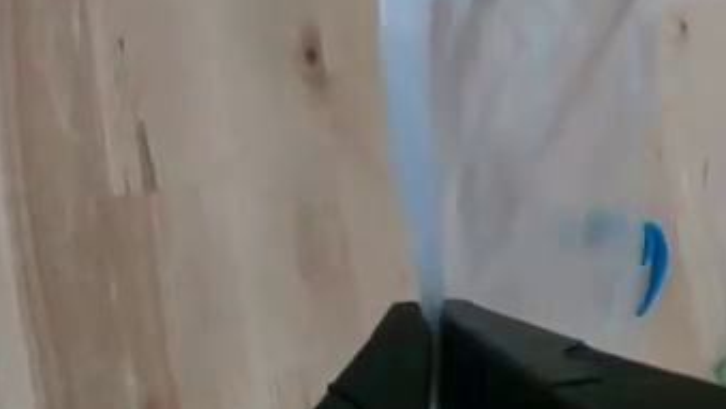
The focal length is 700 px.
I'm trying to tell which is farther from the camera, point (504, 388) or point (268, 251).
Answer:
point (268, 251)
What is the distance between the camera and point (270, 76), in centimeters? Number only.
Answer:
27.0
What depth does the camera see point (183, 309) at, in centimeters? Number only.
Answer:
26.4
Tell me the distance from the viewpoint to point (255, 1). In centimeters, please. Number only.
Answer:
27.1
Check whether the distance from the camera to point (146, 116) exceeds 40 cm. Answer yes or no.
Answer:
no
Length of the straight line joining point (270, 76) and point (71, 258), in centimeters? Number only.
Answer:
10.3
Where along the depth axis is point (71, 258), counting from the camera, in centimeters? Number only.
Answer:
26.1
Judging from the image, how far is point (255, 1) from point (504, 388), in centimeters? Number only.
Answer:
22.9
